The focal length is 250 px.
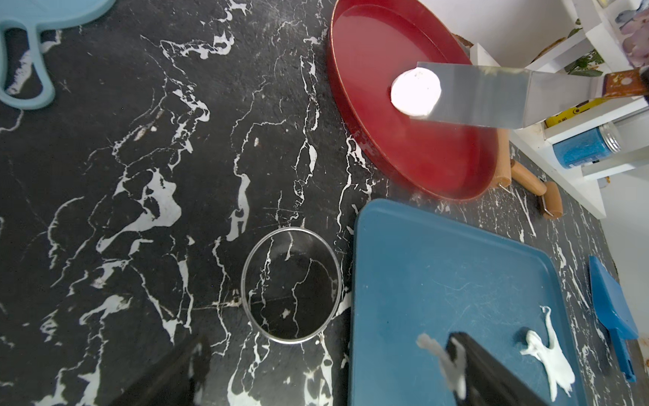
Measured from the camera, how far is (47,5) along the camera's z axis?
167mm

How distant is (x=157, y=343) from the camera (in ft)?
0.502

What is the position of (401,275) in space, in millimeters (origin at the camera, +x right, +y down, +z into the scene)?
(77, 68, 249)

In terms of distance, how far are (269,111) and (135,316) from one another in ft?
0.577

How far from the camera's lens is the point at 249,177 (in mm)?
208

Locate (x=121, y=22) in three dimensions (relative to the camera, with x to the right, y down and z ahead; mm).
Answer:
(-153, -128, 194)

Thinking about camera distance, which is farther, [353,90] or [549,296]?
[549,296]

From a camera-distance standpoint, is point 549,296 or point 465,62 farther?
point 465,62

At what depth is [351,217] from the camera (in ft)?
0.806

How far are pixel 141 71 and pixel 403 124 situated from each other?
271 mm

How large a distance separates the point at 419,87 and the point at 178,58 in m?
0.261

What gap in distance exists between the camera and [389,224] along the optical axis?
0.852ft

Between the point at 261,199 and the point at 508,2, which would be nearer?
the point at 261,199

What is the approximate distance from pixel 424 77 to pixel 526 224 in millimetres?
290

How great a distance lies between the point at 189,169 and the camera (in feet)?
0.616

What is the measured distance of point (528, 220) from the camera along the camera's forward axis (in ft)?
1.355

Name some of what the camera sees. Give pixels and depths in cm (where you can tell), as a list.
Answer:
- steel spatula blade (483, 96)
- blue tray (445, 275): 27.6 cm
- steel ring cutter (290, 284)
- wooden rolling pin (530, 187): 41.6 cm
- ragged dough (550, 358): 32.0 cm
- blue scraper (611, 319): 42.6 cm

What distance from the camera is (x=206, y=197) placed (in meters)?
0.189
